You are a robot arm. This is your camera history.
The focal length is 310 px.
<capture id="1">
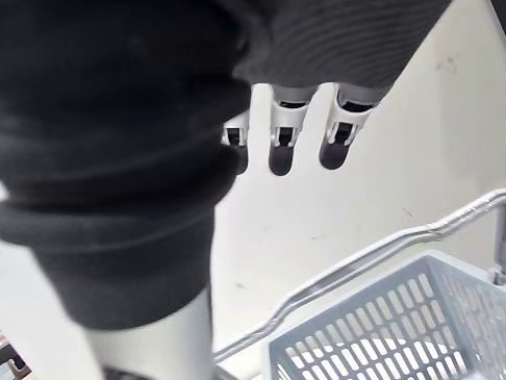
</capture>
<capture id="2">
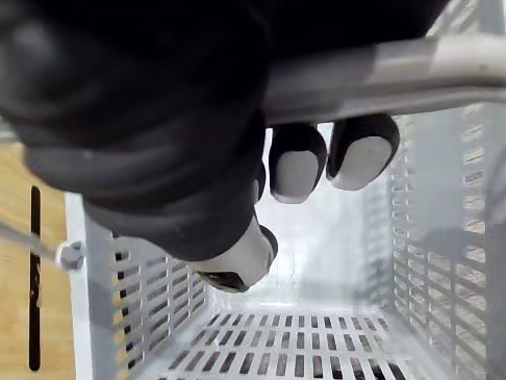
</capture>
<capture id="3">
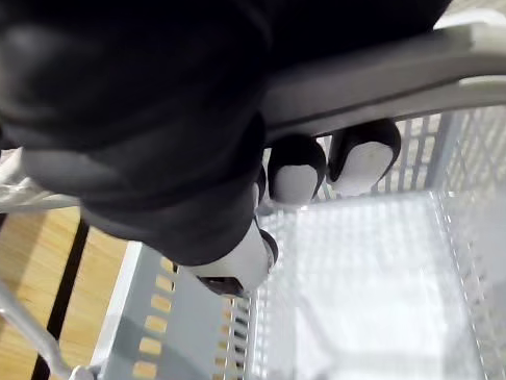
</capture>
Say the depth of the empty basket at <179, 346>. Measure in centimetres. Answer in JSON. {"answer_cm": 23.5}
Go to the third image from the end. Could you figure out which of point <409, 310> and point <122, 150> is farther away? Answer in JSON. {"answer": "point <409, 310>"}
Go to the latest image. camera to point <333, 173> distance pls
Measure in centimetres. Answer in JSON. {"answer_cm": 10.6}
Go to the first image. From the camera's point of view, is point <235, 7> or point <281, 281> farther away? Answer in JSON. {"answer": "point <281, 281>"}
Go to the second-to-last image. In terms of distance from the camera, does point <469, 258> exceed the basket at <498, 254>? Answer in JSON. {"answer": true}
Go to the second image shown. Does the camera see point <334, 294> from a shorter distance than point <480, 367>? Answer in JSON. {"answer": false}
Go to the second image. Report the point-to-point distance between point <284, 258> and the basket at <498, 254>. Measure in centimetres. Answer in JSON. {"answer_cm": 22.6}
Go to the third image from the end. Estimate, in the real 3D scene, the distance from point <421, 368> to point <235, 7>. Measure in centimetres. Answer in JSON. {"answer_cm": 47.4}
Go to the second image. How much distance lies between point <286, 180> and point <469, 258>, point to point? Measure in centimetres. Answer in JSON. {"answer_cm": 17.5}
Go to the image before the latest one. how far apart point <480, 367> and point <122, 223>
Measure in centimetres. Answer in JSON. {"answer_cm": 24.1}
